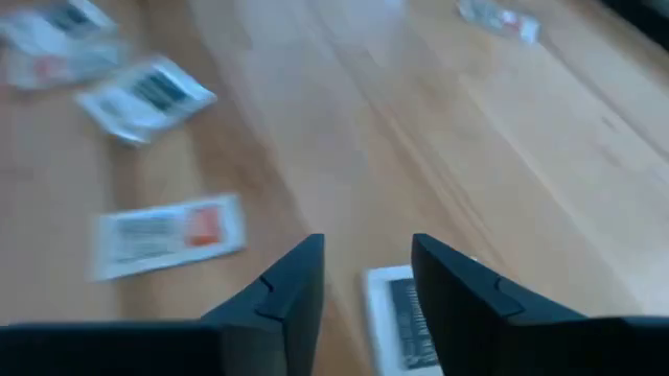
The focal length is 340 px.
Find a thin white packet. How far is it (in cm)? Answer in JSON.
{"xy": [150, 98], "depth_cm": 20.2}
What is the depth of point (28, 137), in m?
0.181
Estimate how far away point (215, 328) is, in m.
0.035
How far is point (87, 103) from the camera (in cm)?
19.6
